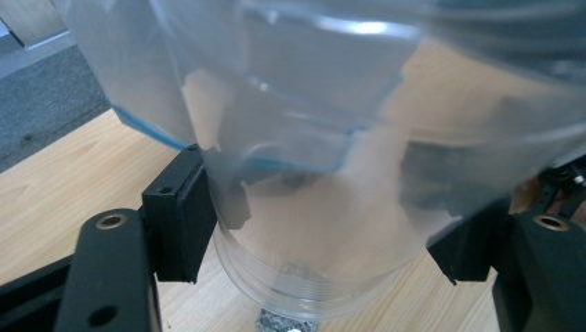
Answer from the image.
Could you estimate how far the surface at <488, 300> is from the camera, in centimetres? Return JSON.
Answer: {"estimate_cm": 32.6}
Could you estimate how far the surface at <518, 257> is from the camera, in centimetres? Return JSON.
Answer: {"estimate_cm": 6.5}
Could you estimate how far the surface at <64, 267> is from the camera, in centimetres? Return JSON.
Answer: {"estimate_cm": 6.4}
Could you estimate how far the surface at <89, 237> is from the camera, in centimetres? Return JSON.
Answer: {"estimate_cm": 6.4}
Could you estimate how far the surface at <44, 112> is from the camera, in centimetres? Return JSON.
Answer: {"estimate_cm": 117.3}
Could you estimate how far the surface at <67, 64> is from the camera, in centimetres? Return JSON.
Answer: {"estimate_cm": 129.7}
